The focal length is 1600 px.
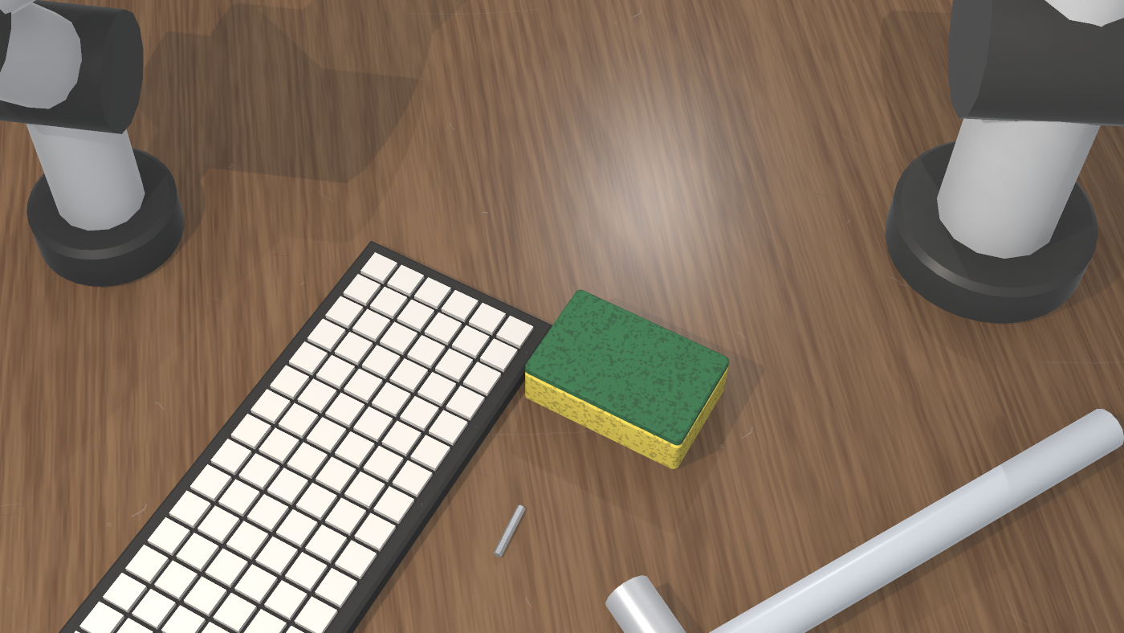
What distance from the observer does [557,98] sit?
1.073 metres

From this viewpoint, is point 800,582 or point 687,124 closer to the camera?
point 800,582

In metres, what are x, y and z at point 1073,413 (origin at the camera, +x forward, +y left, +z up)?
(0.938, -0.300, -0.057)

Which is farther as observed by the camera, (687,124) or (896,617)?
(687,124)

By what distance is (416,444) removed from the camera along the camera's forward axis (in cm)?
89.9

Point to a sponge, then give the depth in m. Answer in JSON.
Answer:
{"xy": [626, 378], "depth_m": 0.904}

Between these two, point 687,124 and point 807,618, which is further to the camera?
point 687,124

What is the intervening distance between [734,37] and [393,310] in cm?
33.3

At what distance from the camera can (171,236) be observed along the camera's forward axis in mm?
976

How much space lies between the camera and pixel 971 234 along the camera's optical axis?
37.55 inches

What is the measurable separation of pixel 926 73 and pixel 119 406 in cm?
57.7

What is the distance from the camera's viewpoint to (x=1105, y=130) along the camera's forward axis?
1068 millimetres

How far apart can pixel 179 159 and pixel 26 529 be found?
0.273 metres

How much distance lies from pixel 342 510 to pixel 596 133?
326 mm

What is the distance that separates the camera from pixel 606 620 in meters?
0.855

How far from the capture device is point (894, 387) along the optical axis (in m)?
0.945

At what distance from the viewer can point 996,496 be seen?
34.49 inches

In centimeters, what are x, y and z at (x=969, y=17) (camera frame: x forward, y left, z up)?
(85.8, -21.9, 16.1)
